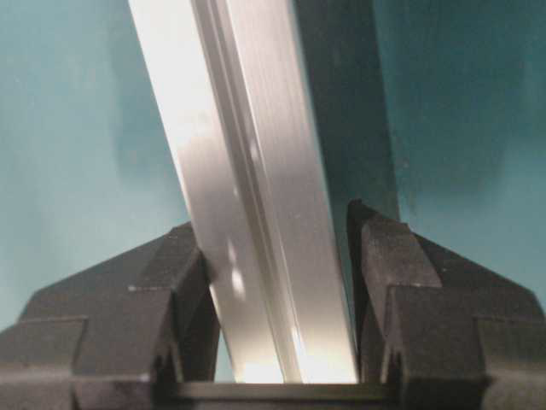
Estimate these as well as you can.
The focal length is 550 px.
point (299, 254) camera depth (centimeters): 12
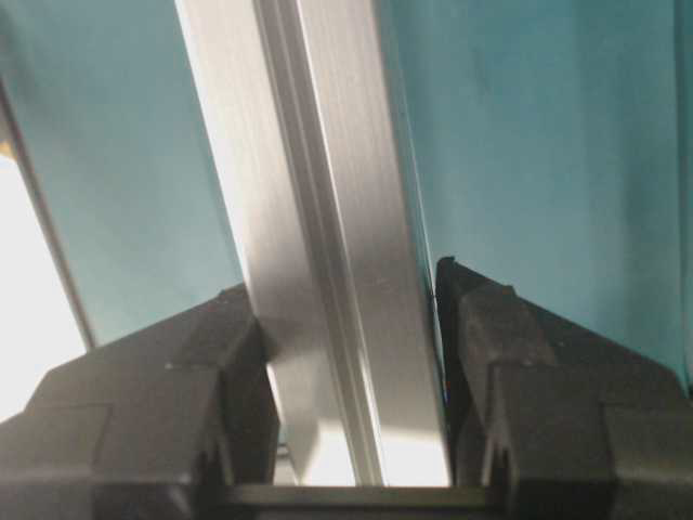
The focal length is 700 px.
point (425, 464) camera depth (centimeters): 13
